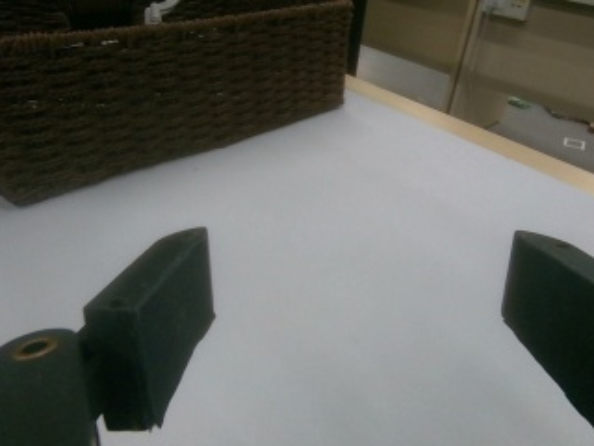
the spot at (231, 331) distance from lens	24.2 cm
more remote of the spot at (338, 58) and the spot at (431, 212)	The spot at (338, 58)
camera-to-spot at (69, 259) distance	29.0 cm
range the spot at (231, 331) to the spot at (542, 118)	244.0 cm
